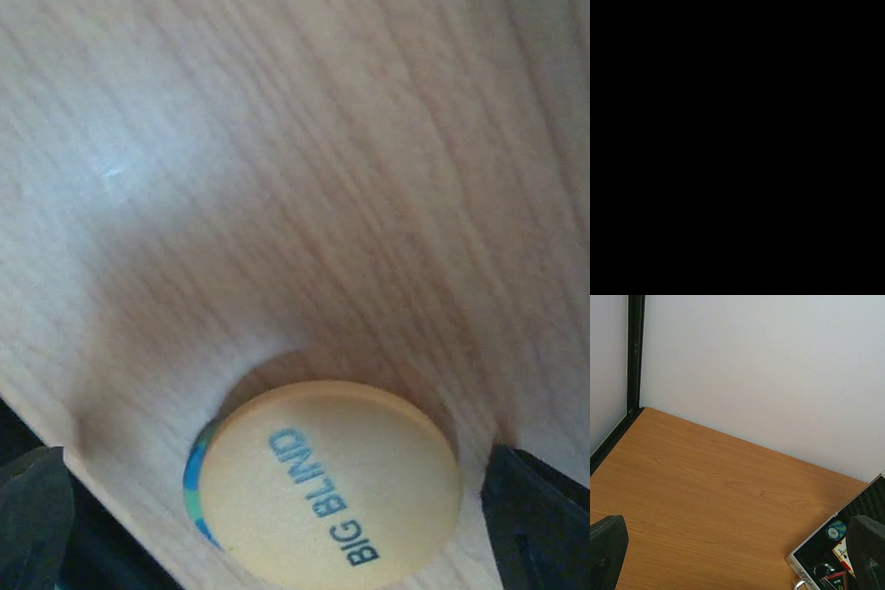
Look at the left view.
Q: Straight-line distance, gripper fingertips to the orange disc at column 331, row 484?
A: Around 0.4 inches, I'd say.
